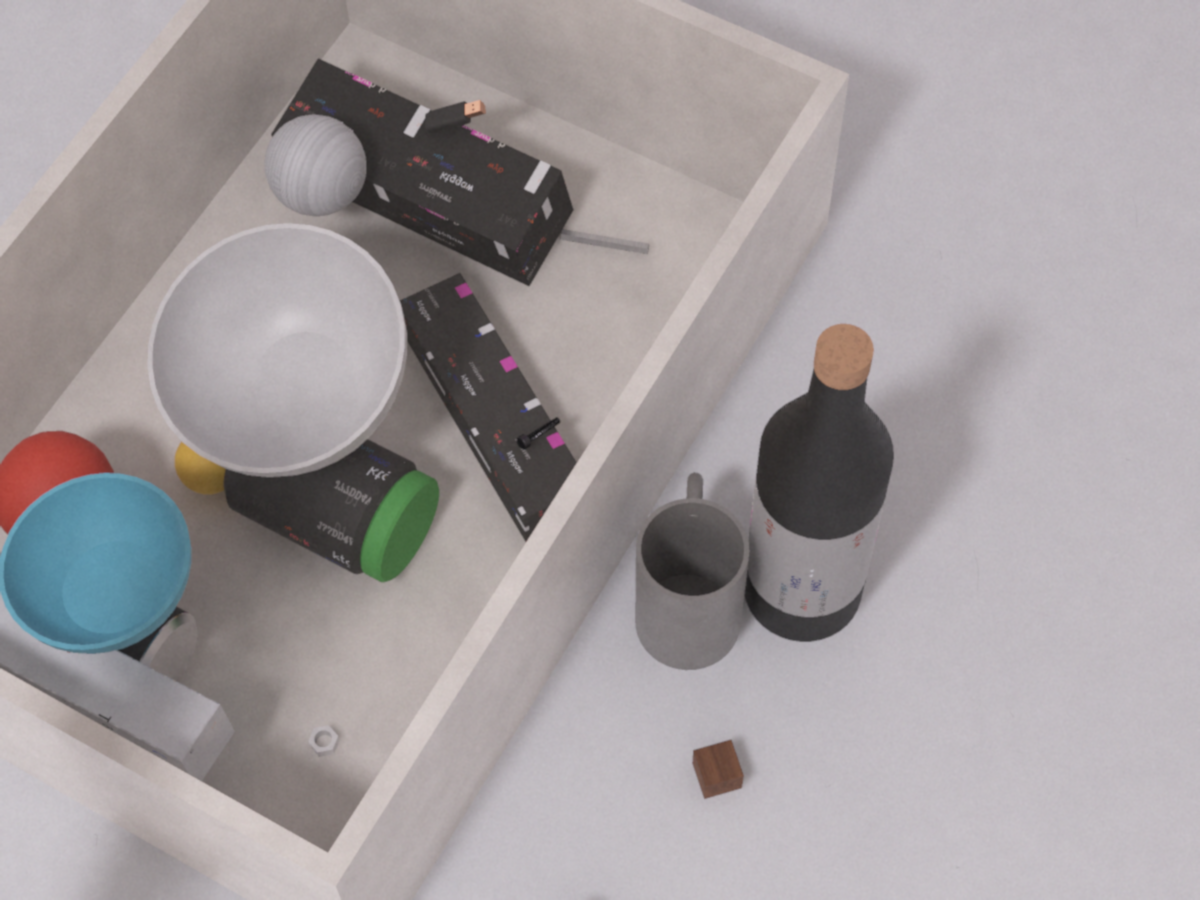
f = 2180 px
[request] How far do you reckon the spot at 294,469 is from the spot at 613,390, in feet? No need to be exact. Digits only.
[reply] 1
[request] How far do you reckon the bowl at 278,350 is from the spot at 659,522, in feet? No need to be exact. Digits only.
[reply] 1
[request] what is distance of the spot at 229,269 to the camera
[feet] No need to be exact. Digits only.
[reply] 4
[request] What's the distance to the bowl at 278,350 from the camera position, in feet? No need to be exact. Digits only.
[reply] 4
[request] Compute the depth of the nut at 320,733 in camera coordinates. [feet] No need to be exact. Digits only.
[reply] 4
